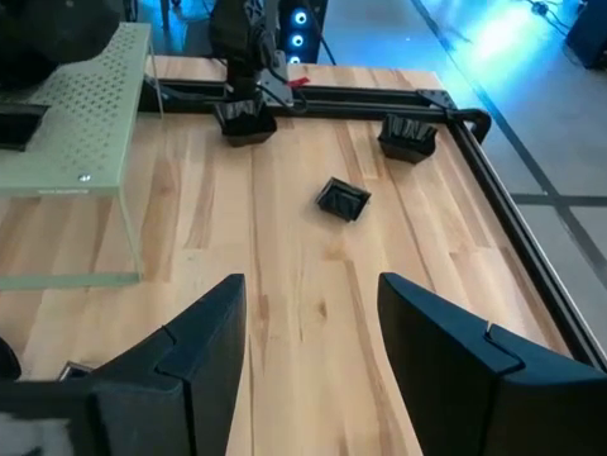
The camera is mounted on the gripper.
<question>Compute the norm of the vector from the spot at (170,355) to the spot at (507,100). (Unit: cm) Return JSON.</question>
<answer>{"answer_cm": 297.1}</answer>
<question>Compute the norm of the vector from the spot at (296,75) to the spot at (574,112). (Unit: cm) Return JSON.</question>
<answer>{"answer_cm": 253.4}</answer>
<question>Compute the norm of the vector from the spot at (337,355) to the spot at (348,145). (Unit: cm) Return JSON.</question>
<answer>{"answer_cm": 36.2}</answer>
